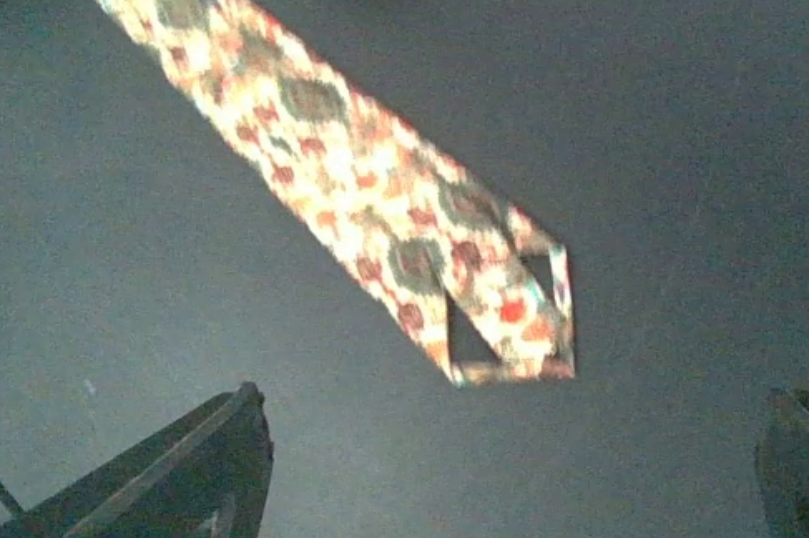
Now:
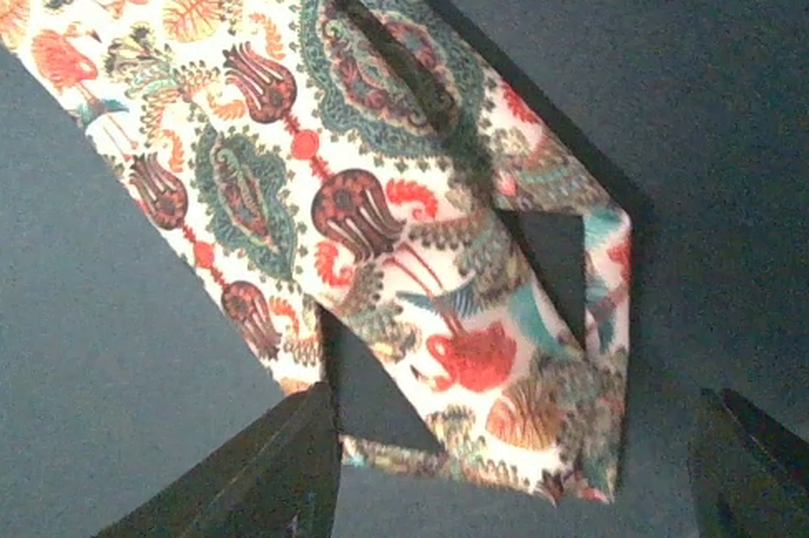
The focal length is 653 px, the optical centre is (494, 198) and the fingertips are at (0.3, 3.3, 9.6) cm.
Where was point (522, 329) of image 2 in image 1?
[530, 297]
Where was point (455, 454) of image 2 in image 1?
[506, 359]
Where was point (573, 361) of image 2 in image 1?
[551, 310]
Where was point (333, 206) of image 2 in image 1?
[459, 254]
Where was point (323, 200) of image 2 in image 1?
[455, 252]
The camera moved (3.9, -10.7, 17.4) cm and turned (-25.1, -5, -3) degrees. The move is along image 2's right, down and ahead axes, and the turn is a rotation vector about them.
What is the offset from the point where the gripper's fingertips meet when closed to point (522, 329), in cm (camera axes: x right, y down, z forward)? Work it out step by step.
Same point in image 1: (530, 297)
Lens distortion: small
Corrected for the turn = (530, 297) rotated by (25.1, 5, 3) degrees = (593, 8)
Disparity in y = 8 - 329 = -321 px
Pixels from centre = 8 - 198 = -190 px
Depth = (focal length × move down - pixels from centre × move ahead) / disparity = (653 × (-10.7) - (-190) × 17.4) / (-321) = (-6987.1 - (-3306)) / (-321) = -3681.1 / (-321) = 11.5 cm
Right of the camera = (x - centre x) × depth / focal length = (522 - 494) × 11.5 / 653 = 0.5 cm
Down from the camera = (y - centre y) × depth / focal length = (329 - 198) × 11.5 / 653 = 2.3 cm
From the fingertips = (right, down, depth) - fingertips = (0.5, 2.3, 11.5) - (0.3, 3.3, 9.6) = (0.2, -1.0, 1.9) cm
Between the fingers? no
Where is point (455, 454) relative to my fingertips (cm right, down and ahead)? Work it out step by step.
Same point in image 1: (506, 359)
Lens distortion: small
Corrected for the turn = (506, 359) rotated by (25.1, 5, 3) degrees = (563, 70)
Disparity in y = 70 - 454 = -384 px
Pixels from centre = 70 - 198 = -128 px
Depth = (focal length × move down - pixels from centre × move ahead) / disparity = (653 × (-10.7) - (-128) × 17.4) / (-384) = (-6987.1 - (-2227.2)) / (-384) = -4759.9 / (-384) = 12.4 cm
Right of the camera = (x - centre x) × depth / focal length = (455 - 494) × 12.4 / 653 = -0.7 cm
Down from the camera = (y - centre y) × depth / focal length = (454 - 198) × 12.4 / 653 = 4.9 cm
From the fingertips = (right, down, depth) - fingertips = (-0.7, 4.9, 12.4) - (0.3, 3.3, 9.6) = (-1.0, 1.6, 2.8) cm
Between the fingers? no
